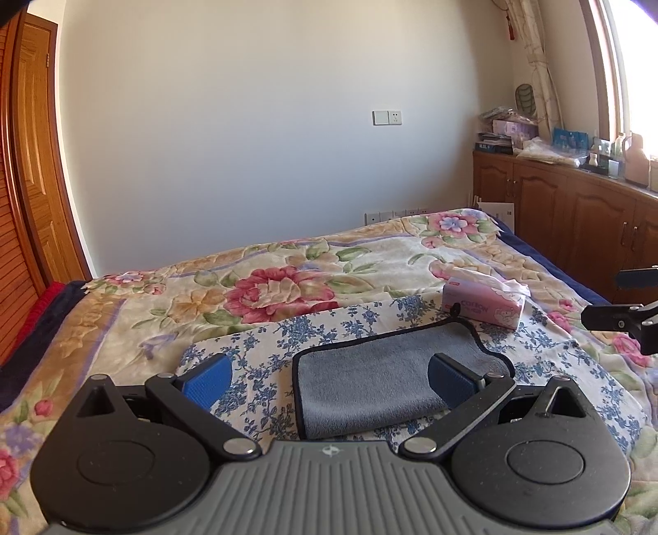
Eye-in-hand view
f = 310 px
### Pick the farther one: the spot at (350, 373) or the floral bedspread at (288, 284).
That's the floral bedspread at (288, 284).

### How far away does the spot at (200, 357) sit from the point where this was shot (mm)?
The camera is 499 millimetres from the spot at (200, 357).

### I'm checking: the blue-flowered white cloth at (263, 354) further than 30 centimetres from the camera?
yes

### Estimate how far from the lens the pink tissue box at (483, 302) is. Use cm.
Somewhere near 48.8 centimetres.

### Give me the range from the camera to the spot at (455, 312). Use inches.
20.2 inches.

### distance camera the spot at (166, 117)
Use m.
I'd say 1.268 metres.

